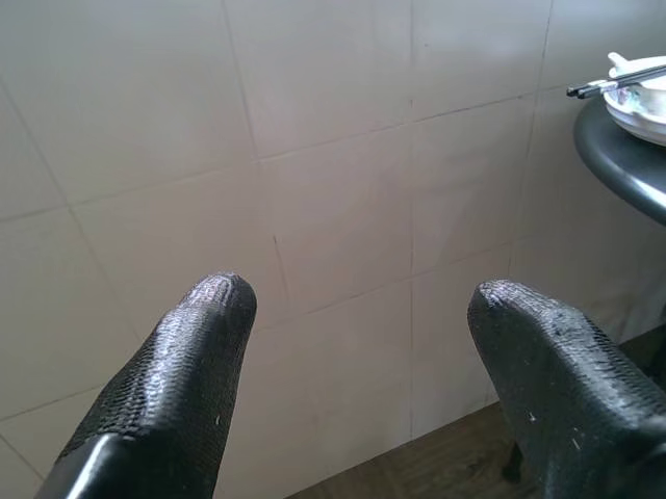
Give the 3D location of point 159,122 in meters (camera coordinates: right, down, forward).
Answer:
(-0.176, -0.127, 0.419)

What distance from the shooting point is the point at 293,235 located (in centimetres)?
54.9

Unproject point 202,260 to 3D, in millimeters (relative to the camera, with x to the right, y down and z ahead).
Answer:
(-164, 14, 517)

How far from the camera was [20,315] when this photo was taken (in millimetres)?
468

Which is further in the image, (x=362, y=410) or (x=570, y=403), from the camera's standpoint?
(x=362, y=410)

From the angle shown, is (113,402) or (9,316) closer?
(113,402)

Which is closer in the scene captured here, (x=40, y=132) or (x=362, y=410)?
(x=40, y=132)

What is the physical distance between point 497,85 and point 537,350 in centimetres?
55.9

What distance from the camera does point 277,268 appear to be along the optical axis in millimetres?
568

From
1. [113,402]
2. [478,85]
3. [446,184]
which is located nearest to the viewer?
[113,402]

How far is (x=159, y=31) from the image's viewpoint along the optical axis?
15.01 inches

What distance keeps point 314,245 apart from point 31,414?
426 mm

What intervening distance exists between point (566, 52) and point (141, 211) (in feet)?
1.900

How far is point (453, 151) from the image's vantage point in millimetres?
578

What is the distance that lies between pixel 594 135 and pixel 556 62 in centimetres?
16.9

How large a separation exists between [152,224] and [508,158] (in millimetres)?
496

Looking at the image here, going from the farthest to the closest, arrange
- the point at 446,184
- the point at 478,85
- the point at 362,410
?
1. the point at 362,410
2. the point at 446,184
3. the point at 478,85

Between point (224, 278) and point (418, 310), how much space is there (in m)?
0.672

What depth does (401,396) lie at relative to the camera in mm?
861

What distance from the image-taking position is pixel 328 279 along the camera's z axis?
614 millimetres

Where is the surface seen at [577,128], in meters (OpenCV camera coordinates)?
(0.288, -0.144, 0.501)

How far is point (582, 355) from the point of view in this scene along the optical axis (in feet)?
0.217

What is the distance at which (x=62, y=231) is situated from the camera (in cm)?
43.9
